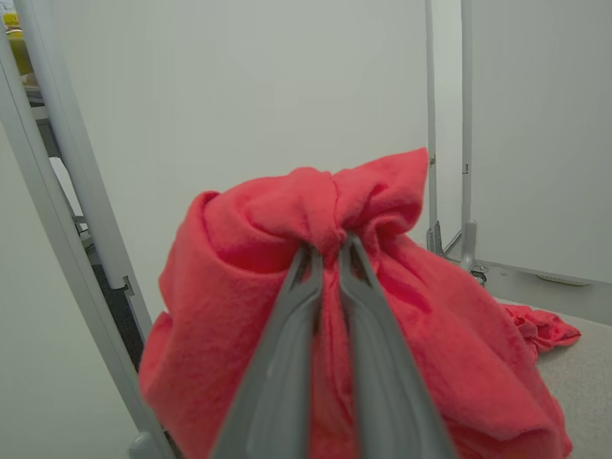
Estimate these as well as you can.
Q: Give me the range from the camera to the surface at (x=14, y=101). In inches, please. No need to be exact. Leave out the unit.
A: 16
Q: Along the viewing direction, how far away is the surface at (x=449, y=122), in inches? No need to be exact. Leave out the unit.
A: 39
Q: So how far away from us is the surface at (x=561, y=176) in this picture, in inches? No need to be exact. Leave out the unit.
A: 30
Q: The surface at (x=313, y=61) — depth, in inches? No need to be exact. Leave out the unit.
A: 28
